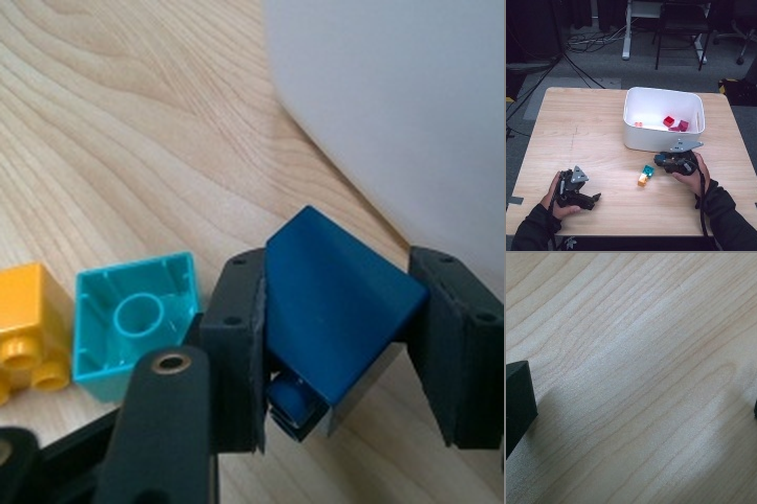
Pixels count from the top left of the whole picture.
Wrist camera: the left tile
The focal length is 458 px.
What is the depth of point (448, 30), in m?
0.09
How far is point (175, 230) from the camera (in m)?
0.16
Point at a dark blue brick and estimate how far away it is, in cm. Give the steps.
Location: (335, 301)
Edges: (264, 276), (366, 371)
Apparent size = √((366 - 264)² + (371 - 276)²) = 139 px
Physical size ≈ 2.7 cm
Distance from the camera = focal length × physical size / apparent size = 458 × 2.7 / 139 = 8.9 cm
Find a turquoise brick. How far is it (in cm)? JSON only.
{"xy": [133, 320], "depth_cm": 12.1}
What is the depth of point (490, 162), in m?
0.10
